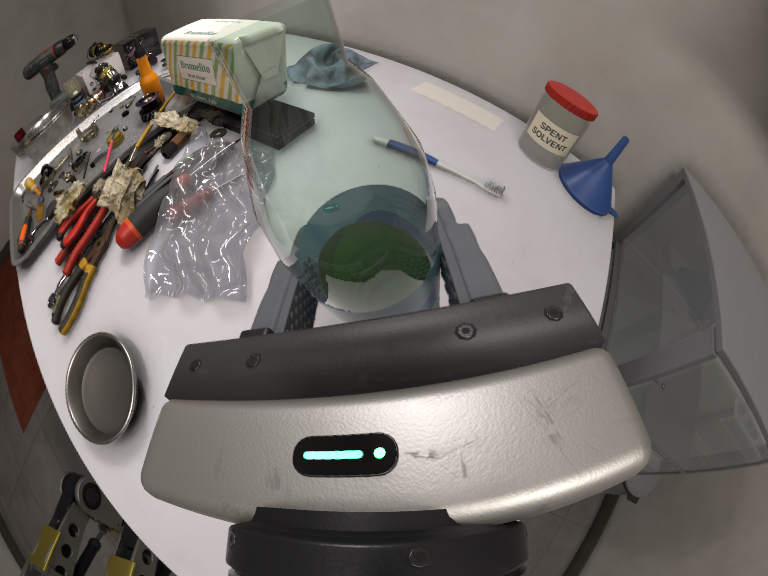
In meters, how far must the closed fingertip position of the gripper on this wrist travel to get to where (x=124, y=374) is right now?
0.271

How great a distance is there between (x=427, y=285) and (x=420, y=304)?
0.010m

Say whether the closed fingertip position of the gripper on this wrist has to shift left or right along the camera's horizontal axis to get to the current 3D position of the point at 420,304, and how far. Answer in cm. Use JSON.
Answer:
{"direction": "right", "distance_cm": 1.9}

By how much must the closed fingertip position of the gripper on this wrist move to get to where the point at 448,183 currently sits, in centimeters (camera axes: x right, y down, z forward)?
(8.5, -9.9, 19.7)

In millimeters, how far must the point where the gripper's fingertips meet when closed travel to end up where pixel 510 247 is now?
225

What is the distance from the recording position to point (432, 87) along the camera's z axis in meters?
0.467

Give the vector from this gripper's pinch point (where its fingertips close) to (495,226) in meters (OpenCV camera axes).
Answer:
(0.137, -0.041, 0.177)

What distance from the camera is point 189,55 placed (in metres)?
0.257

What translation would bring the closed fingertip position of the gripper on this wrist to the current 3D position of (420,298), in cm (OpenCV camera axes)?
(1.8, 3.5, -4.2)

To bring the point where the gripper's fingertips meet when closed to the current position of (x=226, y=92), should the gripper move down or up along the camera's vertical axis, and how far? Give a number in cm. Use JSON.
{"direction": "up", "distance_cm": 23.2}

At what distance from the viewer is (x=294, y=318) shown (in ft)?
0.327

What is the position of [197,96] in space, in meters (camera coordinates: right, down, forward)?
(-0.291, -0.299, 0.327)

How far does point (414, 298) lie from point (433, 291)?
1.8 centimetres

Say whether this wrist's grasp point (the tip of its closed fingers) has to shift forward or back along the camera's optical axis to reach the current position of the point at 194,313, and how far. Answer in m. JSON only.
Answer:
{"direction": "forward", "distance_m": 0.086}

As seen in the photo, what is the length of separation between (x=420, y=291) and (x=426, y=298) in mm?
12

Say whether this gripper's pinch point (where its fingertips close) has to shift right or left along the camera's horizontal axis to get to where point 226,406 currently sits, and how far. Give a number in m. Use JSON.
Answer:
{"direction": "left", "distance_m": 0.031}

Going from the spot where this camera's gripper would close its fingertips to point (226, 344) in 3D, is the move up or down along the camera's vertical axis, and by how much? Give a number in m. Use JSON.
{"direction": "down", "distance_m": 0.047}

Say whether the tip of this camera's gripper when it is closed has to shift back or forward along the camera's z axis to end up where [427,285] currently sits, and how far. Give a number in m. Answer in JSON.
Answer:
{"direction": "back", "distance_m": 0.044}

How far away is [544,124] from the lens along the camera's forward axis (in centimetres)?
34.5

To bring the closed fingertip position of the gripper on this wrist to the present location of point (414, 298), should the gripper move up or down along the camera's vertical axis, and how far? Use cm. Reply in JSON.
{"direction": "down", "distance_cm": 3.5}
